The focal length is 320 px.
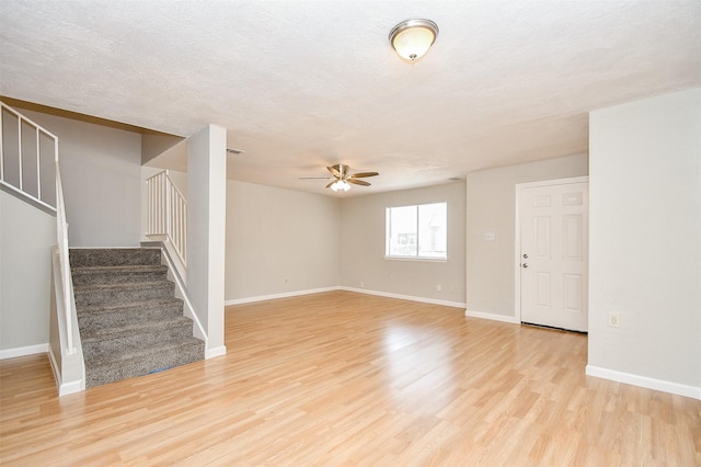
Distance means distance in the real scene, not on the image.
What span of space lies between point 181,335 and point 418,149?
11.9 feet

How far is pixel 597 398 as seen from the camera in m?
2.61

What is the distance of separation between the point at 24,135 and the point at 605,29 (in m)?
6.30

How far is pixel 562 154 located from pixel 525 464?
13.1 feet

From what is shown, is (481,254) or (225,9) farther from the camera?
(481,254)

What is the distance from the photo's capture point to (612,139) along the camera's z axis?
9.78 ft

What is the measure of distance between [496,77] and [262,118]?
2150 mm

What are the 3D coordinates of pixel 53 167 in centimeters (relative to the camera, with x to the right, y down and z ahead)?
(-417, -93, 450)

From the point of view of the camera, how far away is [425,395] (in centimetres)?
264

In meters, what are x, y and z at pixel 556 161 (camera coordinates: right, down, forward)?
(2.98, -1.04, 4.64)

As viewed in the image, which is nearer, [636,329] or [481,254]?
[636,329]

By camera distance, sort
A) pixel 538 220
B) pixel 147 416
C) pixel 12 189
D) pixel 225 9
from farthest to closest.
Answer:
pixel 538 220, pixel 12 189, pixel 147 416, pixel 225 9

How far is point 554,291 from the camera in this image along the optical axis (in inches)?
184

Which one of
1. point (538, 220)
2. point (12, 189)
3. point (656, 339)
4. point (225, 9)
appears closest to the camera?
point (225, 9)

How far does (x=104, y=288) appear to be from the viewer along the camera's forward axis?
3.57m

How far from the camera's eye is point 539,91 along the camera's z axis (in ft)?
8.59

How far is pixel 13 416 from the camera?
89.6 inches

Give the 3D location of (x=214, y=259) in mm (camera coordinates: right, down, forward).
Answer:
(-1481, 280, 3484)

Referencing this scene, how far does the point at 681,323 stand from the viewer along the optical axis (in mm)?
2660

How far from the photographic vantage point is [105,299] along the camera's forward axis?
3.55 meters

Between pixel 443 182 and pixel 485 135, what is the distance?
2.79 metres

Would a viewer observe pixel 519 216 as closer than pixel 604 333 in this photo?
No

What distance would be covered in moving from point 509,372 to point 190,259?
12.0 feet
